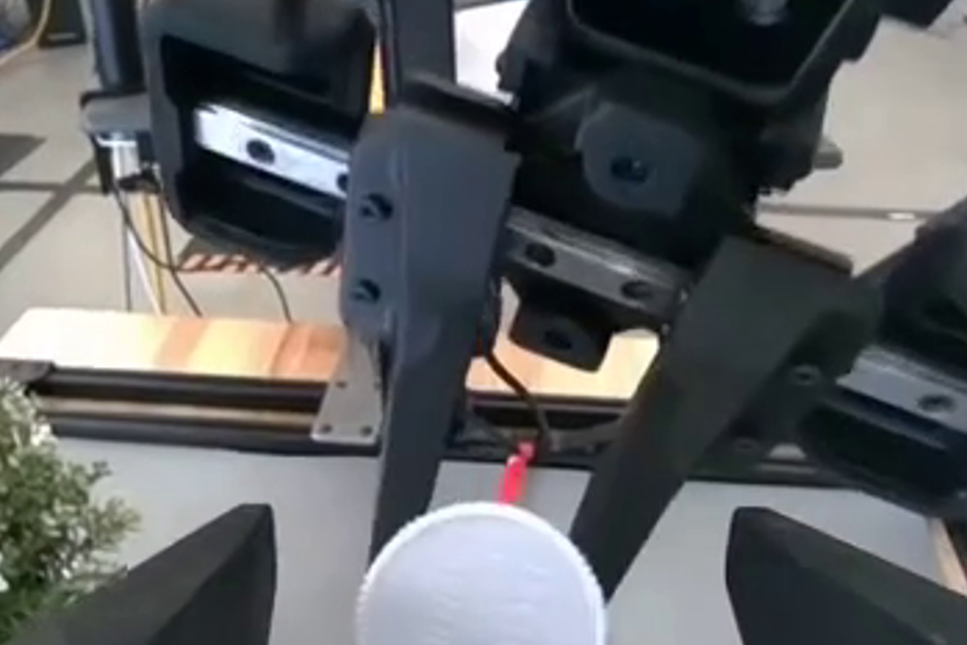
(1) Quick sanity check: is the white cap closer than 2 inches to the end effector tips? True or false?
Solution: true
